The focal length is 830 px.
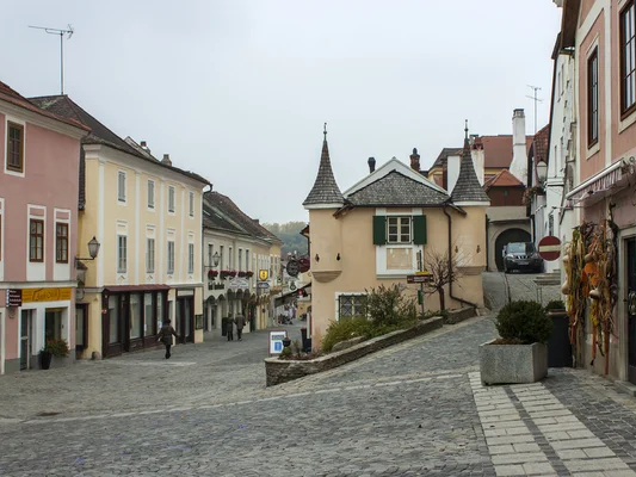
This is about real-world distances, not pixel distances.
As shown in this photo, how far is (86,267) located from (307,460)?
2496 cm

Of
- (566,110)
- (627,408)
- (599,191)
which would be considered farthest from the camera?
(566,110)

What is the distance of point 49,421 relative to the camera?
16465 millimetres

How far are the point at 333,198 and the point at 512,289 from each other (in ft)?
31.7

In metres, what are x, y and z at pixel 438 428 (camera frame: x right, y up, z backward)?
(1.56, -2.47, -10.81)

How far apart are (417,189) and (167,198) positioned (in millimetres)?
14670

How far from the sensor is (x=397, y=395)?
14169 mm

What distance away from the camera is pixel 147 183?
39580mm

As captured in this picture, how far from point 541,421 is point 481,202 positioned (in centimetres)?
2299

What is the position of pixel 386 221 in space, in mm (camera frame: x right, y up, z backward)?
(2622, 667, -32151)

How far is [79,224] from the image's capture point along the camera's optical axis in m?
34.2

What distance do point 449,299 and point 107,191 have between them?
14.9 metres

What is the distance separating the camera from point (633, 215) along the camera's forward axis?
11.9m

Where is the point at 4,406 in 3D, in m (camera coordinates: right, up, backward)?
(-7.31, -3.91, -19.45)

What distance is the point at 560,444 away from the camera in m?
9.06

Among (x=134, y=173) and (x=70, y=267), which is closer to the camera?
(x=70, y=267)

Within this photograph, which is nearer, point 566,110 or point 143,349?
point 566,110

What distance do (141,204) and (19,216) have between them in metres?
11.6

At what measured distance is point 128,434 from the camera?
13256 mm

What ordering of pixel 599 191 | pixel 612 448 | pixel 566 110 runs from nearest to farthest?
1. pixel 612 448
2. pixel 599 191
3. pixel 566 110

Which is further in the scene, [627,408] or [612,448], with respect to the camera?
[627,408]

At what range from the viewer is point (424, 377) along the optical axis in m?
16.0

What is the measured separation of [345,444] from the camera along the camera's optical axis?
34.9 ft
